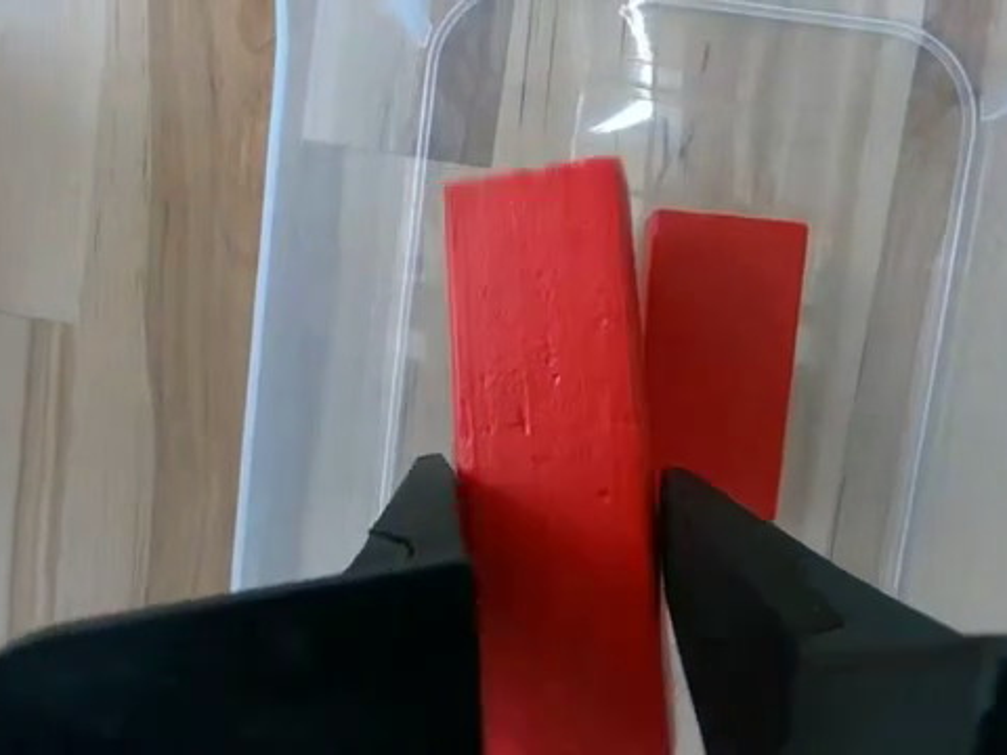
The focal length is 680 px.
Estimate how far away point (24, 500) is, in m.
0.155
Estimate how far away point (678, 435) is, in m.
0.118
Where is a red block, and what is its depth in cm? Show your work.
Pixel: (548, 378)
Edge pixels: (458, 470), (647, 455)
Span in pixels = √((647 − 458)² + (470 − 455)²) = 190 px
True span ≈ 2.5 cm
Depth = focal length × true span / span in pixels = 680 × 2.5 / 190 = 8.9 cm
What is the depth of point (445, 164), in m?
0.149
